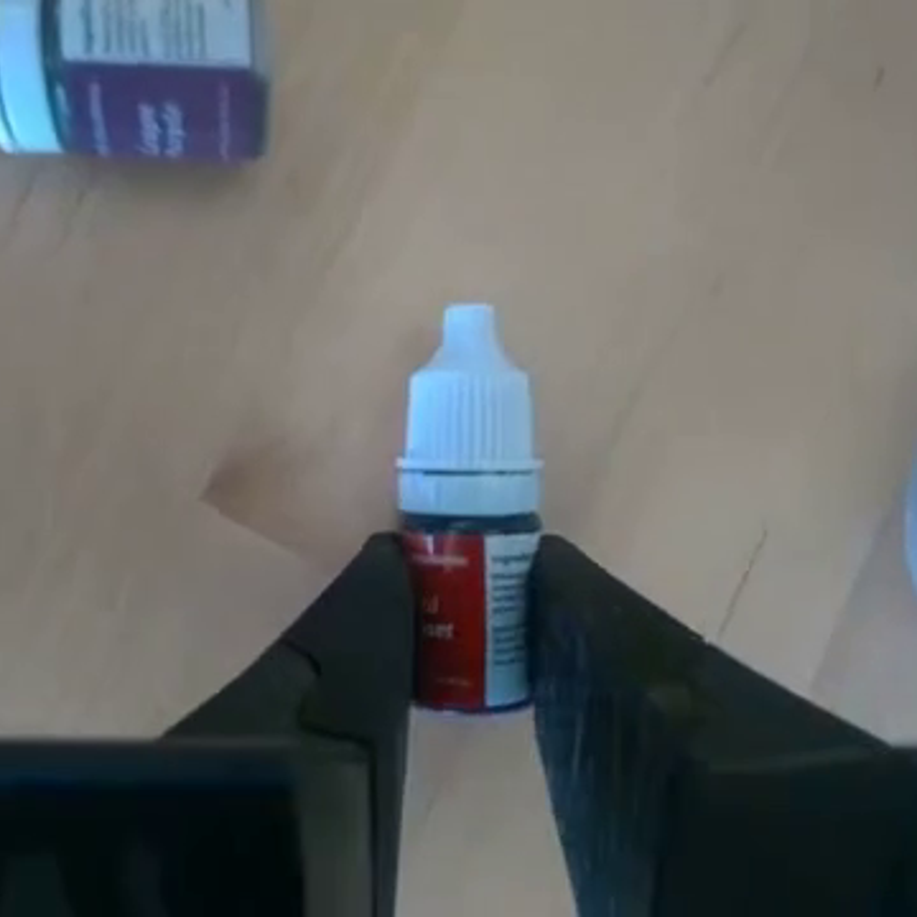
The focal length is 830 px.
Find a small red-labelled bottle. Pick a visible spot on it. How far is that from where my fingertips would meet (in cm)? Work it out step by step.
Where the fingertips would meet: at (460, 601), depth ~ 10.9 cm
Small red-labelled bottle: at (469, 469), depth ~ 9.6 cm
Ahead = object depth - fingertip depth = 9.6 - 10.9 = -1.3 cm
Right of the fingertips ~ 0.0 cm
Down from the fingertips ~ -1.8 cm
Straight-line distance = sqrt(ahead**2 + right**2 + down**2) = sqrt((-1.3)**2 + 0.0**2 + (-1.8)**2) = 2.2 cm
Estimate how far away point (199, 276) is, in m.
0.104
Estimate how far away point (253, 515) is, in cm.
10.6
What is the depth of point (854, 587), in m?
0.126
